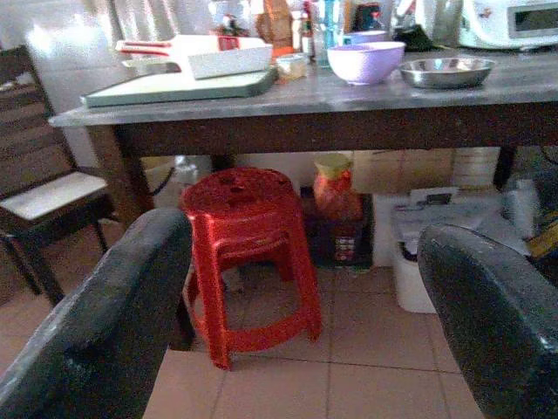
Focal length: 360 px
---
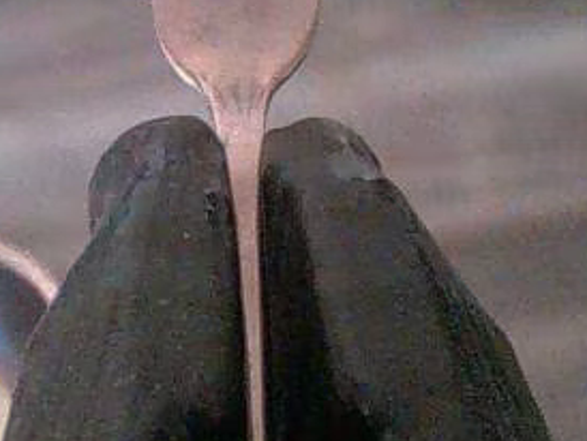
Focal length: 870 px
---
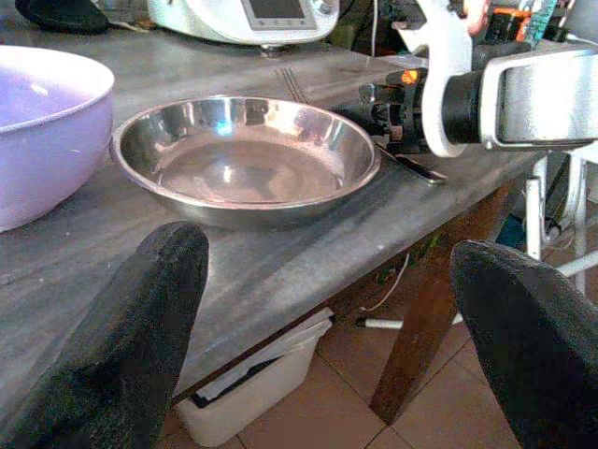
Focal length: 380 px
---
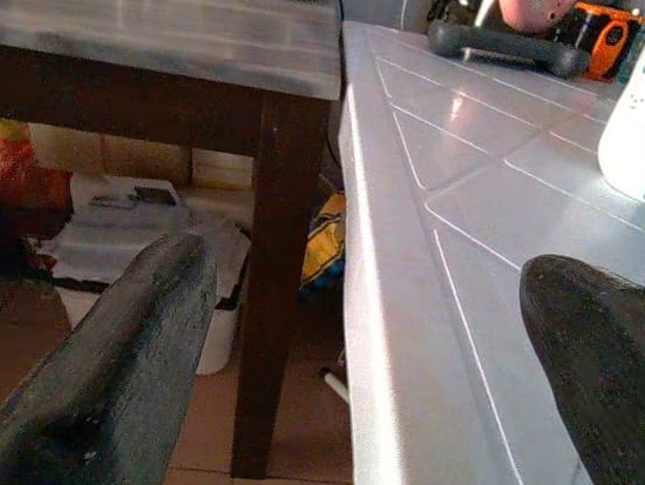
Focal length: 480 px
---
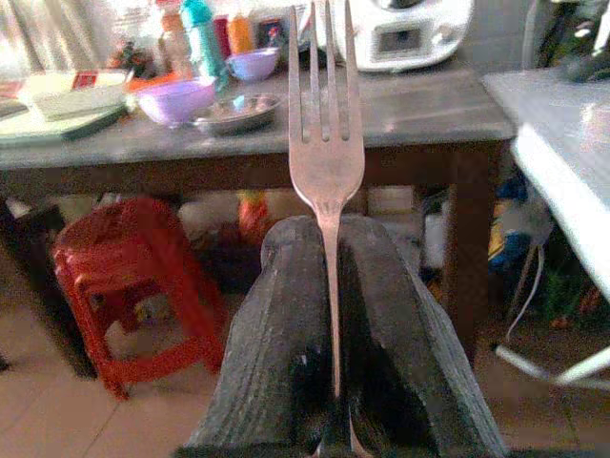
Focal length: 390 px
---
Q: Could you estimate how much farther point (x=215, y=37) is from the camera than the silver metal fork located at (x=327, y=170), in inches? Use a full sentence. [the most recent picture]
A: Point (x=215, y=37) is farther from the camera than the silver metal fork located at (x=327, y=170) by 33.6 inches.
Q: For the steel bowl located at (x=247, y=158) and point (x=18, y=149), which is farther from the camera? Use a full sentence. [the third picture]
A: Comparing point (x=18, y=149) and the steel bowl located at (x=247, y=158), the more distant object is the steel bowl located at (x=247, y=158).
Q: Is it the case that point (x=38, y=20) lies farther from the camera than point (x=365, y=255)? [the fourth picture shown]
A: Yep.
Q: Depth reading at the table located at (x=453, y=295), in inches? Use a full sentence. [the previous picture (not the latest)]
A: Measured from the camera, the table located at (x=453, y=295) is 7.0 inches away.
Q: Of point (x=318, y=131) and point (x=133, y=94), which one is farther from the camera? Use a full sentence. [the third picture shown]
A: Between point (x=133, y=94) and point (x=318, y=131), the one lying at greater depth is point (x=133, y=94).
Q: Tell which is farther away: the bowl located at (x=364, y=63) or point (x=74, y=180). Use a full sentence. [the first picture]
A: In terms of distance to the camera, between the bowl located at (x=364, y=63) and point (x=74, y=180) the larger belongs to point (x=74, y=180).
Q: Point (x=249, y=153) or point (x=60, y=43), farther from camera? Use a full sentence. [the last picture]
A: Between point (x=249, y=153) and point (x=60, y=43), the more distant from the lens is point (x=60, y=43).
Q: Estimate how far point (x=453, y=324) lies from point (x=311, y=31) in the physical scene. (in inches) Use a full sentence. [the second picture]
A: In the real scene, point (x=311, y=31) and point (x=453, y=324) are separated by 2.1 inches, point to point.
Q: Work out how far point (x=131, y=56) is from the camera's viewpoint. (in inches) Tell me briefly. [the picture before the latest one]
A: Point (x=131, y=56) is at a depth of 15.1 inches.
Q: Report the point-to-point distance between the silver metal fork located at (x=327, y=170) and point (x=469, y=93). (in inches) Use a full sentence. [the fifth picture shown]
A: The straight-line distance between the silver metal fork located at (x=327, y=170) and point (x=469, y=93) is 24.6 inches.
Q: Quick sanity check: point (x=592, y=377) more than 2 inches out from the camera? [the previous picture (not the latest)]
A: Yep.
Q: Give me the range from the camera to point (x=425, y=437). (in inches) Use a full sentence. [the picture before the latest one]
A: From where the picture was taken, point (x=425, y=437) is about 4.9 inches away.
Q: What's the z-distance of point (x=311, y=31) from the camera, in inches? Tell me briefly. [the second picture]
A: The depth of point (x=311, y=31) is 4.3 inches.
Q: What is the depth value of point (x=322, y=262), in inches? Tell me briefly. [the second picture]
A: The range from the camera to point (x=322, y=262) is 2.8 inches.
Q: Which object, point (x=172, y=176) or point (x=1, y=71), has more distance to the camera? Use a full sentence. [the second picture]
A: Between point (x=172, y=176) and point (x=1, y=71), the one lying at greater depth is point (x=1, y=71).
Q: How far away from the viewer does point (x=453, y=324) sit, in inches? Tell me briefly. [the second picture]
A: Point (x=453, y=324) appears at a camera distance of 2.7 inches.
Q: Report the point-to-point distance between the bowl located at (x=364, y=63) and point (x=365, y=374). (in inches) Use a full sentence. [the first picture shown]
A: The distance from the bowl located at (x=364, y=63) to point (x=365, y=374) is 30.1 inches.
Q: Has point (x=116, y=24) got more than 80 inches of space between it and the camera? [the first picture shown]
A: Nope.
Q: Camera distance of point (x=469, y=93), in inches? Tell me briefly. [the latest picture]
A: The camera depth at point (x=469, y=93) is 25.2 inches.
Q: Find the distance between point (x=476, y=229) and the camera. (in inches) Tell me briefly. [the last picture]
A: The distance between the lens and point (x=476, y=229) is 23.2 inches.
